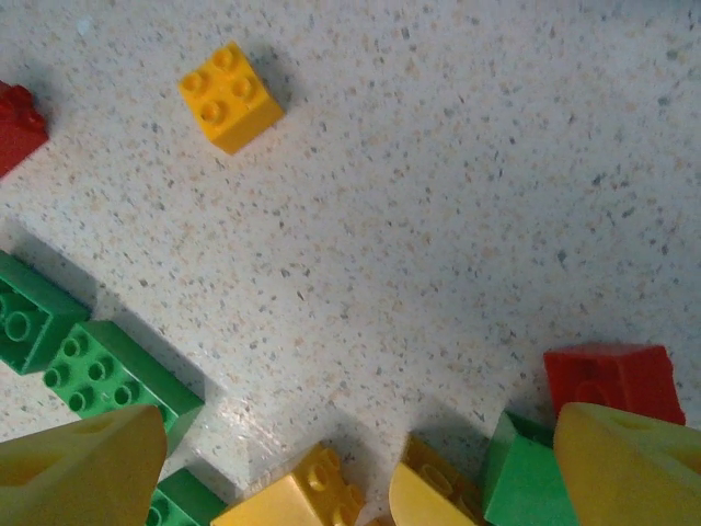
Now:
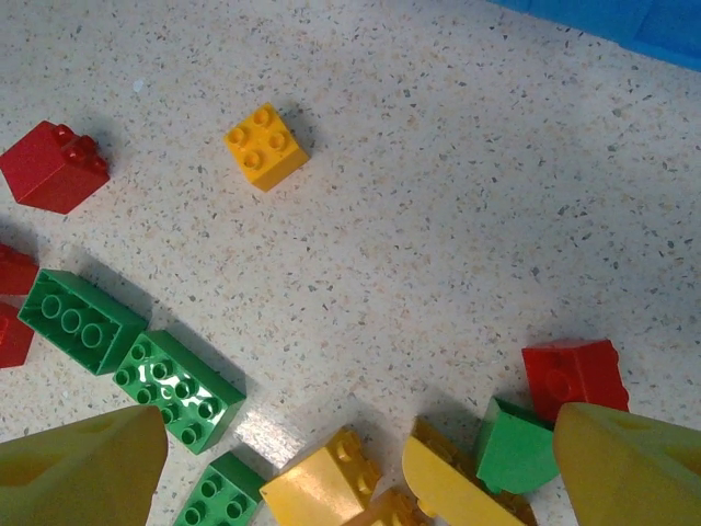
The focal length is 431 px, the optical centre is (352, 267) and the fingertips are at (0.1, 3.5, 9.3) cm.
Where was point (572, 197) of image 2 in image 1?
[610, 163]
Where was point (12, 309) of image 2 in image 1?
out of view
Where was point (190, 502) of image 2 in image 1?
out of view
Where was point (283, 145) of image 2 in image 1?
[249, 93]
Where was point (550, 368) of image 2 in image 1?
[582, 380]
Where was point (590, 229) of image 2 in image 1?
[633, 203]
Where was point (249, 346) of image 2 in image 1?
[209, 342]
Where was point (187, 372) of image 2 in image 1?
[130, 373]
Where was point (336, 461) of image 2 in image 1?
[306, 492]
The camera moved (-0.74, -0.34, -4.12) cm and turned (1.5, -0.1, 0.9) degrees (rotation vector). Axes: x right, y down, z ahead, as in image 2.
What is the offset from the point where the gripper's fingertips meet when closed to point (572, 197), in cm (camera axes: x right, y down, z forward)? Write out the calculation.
In image 1: (610, 163)
Lens distortion: small
With the camera's turn undone = (610, 163) rotated by (-1.5, 0.1, -0.9) degrees = (608, 171)
Shift in x = 608 - 572 = 36 px
Pixels from centre = 608 - 352 = 256 px
Depth = (focal length * move right - pixels from centre * move ahead) / shift = (431 * (-0.74) - 256 * (-4.12)) / 36 = (-318.94 - (-1054.72)) / 36 = 735.78 / 36 = 20.4 cm
Right of the camera = (x - centre x) * depth / focal length = (572 - 352) * 20.4 / 431 = 10.4 cm
Down from the camera = (y - centre y) * depth / focal length = (197 - 267) * 20.4 / 431 = -3.3 cm
From the fingertips = (right, down, depth) - fingertips = (10.4, -3.3, 20.4) - (0.1, 3.5, 9.3) = (10.3, -6.8, 11.1) cm
Between the fingers? no
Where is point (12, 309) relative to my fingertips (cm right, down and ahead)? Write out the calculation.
In image 1: out of view, so can't triangulate
Depth by eye ~ 25.9 cm
Right of the camera ~ -20.7 cm
Down from the camera ~ 2.6 cm
From the fingertips = (right, down, depth) - fingertips = (-20.7, 2.6, 25.9) - (0.1, 3.5, 9.3) = (-20.8, -0.9, 16.6) cm
Between the fingers? no
